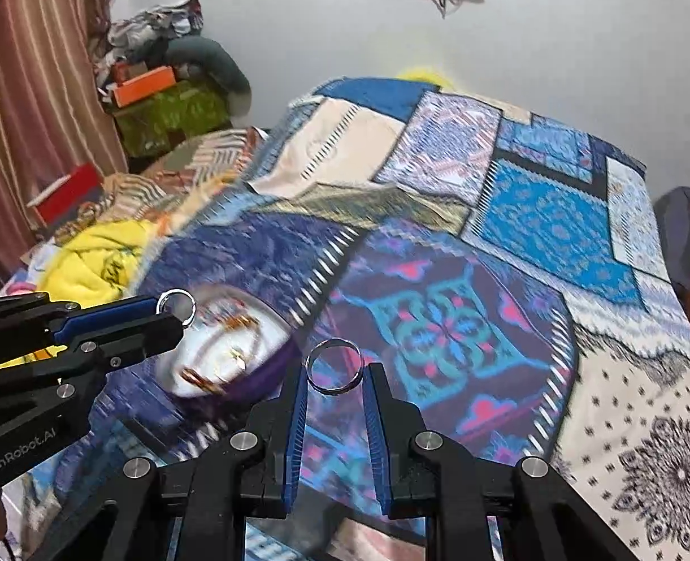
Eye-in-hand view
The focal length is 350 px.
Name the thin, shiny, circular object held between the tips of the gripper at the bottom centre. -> a metal ring
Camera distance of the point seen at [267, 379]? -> ~8.5 inches
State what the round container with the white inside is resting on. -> the patterned patchwork fabric
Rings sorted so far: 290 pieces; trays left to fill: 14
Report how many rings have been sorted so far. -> 290 pieces
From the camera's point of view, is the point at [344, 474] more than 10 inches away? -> no
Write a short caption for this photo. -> Robot grippers holding rings over a patchwork bedspread
